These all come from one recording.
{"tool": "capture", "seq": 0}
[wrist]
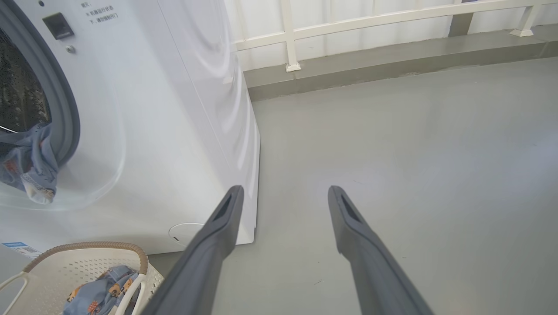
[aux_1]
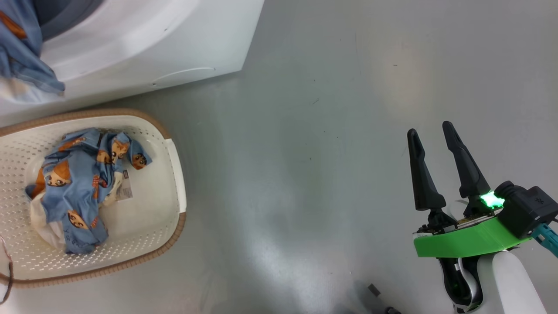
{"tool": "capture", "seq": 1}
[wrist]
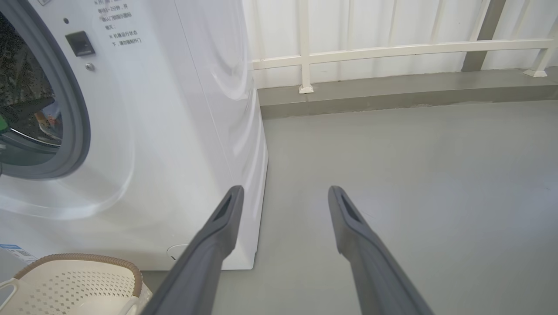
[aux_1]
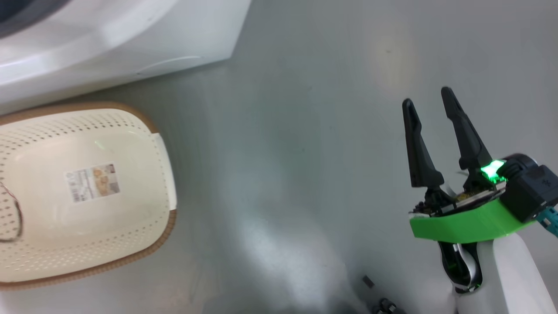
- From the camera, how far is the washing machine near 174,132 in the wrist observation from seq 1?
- approx. 235 mm
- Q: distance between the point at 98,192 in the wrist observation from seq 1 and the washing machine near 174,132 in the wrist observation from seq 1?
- approx. 208 mm
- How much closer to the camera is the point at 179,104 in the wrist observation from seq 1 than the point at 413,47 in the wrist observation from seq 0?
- 752 mm
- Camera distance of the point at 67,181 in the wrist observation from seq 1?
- approx. 318 mm
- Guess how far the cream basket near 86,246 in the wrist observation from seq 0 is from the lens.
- approx. 387 mm
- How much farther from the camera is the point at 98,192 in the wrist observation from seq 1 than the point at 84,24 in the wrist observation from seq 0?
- 145 mm
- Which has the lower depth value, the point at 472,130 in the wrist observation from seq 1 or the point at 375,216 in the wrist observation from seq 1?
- the point at 375,216 in the wrist observation from seq 1
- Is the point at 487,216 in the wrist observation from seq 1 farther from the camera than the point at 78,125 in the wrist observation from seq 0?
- yes
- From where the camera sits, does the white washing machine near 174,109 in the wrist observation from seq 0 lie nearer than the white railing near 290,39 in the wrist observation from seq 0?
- yes
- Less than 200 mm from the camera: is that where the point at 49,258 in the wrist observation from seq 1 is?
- no
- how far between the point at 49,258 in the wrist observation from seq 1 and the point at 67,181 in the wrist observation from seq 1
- approx. 200 mm
